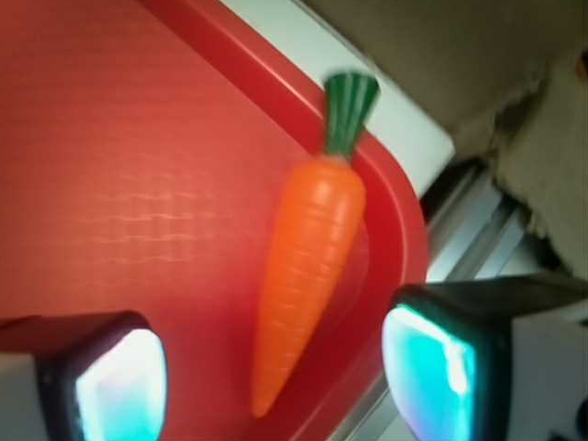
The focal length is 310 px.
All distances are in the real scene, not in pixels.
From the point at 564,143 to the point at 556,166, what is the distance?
1.3cm

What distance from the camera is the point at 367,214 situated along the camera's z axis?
5.10 inches

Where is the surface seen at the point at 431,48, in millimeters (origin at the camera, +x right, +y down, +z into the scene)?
(58, -72, 126)

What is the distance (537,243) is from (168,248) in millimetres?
174

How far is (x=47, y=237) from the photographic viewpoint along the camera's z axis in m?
0.108

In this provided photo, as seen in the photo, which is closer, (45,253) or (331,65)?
(45,253)

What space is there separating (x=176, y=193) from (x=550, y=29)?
14.4 centimetres

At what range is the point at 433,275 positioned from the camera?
126mm

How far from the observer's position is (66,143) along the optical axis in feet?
0.375

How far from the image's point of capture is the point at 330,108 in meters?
0.114

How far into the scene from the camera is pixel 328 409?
4.23 inches

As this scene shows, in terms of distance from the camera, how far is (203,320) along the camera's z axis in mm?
116

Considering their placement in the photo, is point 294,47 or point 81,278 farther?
point 294,47

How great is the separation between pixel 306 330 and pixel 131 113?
0.110m

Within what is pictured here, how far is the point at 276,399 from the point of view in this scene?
0.117m

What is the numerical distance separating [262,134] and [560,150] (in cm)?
13.4

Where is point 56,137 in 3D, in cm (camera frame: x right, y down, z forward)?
(-9.6, -3.4, 11.4)

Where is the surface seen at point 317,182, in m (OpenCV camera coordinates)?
(0.008, -0.013, 0.104)

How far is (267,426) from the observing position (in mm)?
111

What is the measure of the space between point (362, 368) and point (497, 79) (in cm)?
12.3
